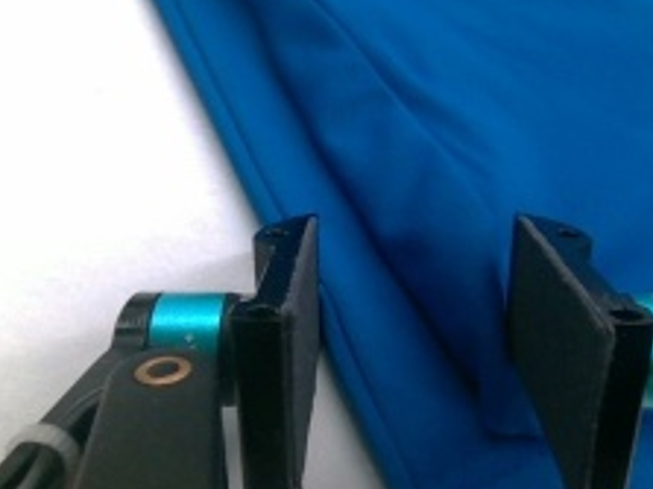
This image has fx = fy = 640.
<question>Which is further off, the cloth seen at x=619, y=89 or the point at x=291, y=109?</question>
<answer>the cloth seen at x=619, y=89</answer>
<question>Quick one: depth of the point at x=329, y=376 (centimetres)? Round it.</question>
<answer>11 cm</answer>
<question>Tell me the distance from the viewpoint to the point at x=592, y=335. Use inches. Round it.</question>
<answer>3 in</answer>
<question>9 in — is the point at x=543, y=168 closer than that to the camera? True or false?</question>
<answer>true</answer>
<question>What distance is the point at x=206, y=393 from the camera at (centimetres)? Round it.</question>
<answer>6 cm</answer>
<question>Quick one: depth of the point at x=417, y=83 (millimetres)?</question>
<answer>127 mm</answer>
